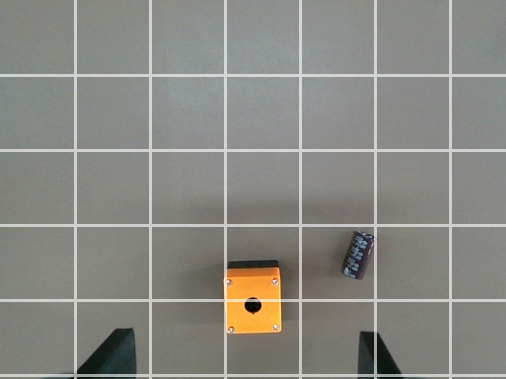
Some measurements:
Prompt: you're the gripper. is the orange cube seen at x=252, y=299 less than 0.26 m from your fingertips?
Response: Nope

